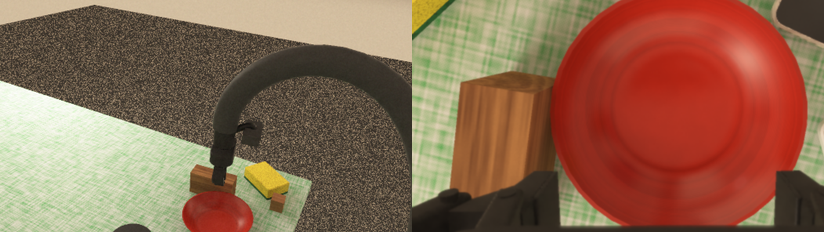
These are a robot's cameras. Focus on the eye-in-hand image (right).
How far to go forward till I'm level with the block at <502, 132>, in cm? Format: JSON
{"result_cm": 8.1}
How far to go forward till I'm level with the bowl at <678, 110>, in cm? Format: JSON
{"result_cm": 14.2}
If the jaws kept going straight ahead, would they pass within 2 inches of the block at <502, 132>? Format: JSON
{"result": false}
